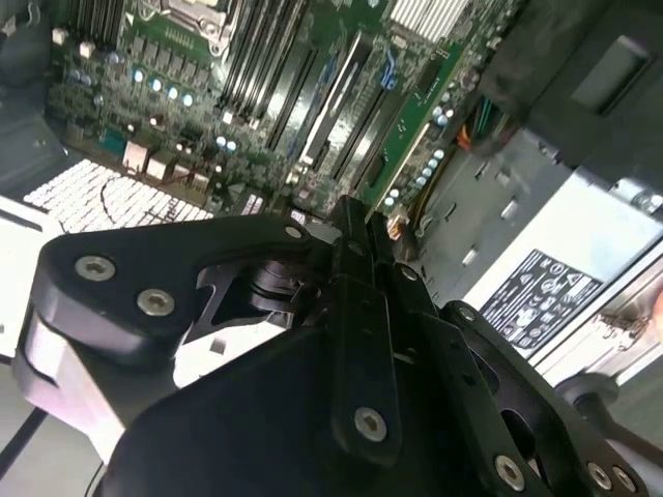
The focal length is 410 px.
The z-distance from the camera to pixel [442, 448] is 7.3 cm.
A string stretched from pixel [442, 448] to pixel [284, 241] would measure 6.0 cm.
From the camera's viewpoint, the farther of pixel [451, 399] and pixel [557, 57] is pixel [557, 57].
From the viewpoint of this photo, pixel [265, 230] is 10.7 cm away.
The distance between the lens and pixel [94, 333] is 6.7 cm.
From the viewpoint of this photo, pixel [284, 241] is 10.7 cm away.
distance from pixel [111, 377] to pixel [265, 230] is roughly 5.2 cm
